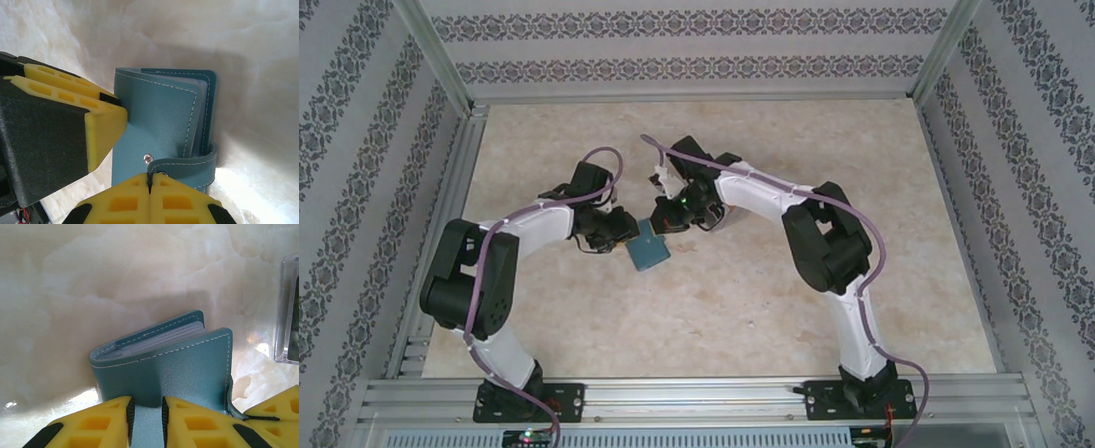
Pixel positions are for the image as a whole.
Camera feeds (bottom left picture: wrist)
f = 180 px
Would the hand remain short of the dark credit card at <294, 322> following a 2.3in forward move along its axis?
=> Yes
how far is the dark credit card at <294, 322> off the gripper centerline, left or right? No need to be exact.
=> Right: 14cm
